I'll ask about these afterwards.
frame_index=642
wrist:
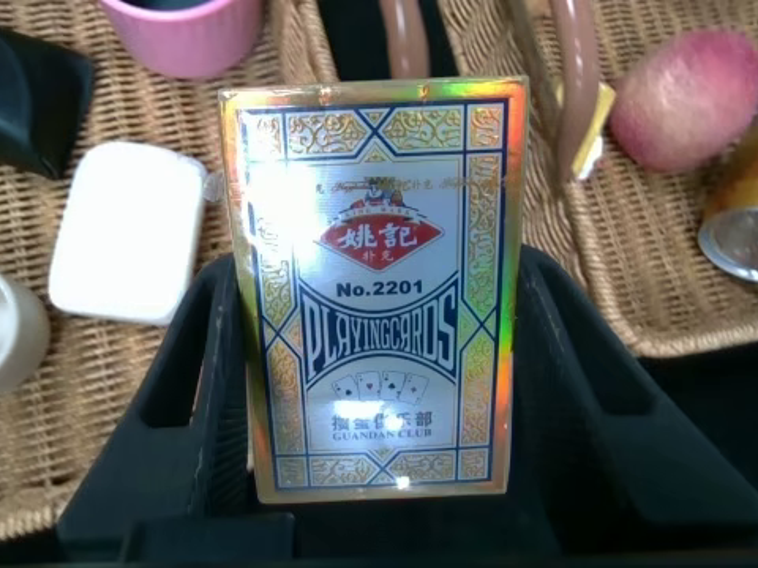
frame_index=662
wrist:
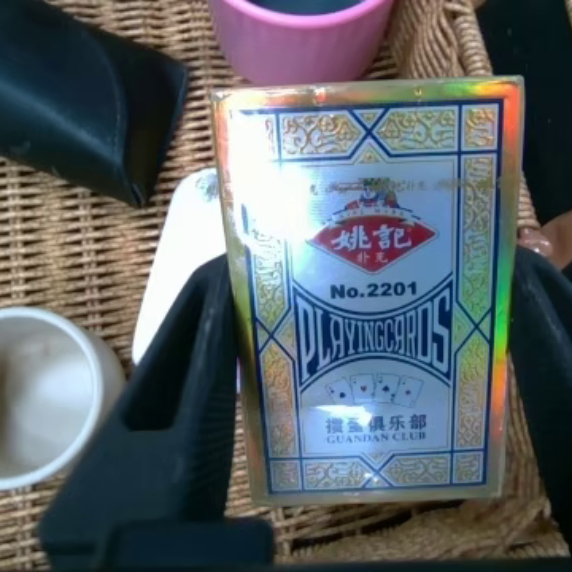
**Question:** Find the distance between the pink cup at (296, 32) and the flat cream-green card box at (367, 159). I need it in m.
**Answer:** 0.119

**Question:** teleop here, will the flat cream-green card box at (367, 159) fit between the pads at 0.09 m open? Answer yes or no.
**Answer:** yes

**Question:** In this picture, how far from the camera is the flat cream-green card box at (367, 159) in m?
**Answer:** 0.103

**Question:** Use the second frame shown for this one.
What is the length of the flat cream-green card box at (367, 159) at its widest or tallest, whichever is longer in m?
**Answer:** 0.094

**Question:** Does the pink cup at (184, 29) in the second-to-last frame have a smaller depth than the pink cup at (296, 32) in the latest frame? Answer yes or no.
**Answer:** no

